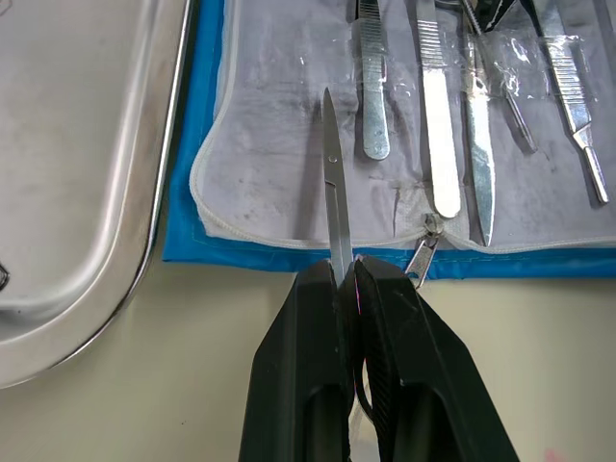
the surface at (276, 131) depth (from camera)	5.5 inches.
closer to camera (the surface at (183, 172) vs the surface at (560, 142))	The surface at (183, 172).
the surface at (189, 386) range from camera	5.2 inches.
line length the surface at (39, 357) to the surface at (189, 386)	1.9 inches.
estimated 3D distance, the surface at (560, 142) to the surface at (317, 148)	4.0 inches.
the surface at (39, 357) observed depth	4.7 inches.
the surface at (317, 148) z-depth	5.5 inches.
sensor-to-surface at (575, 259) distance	5.4 inches.
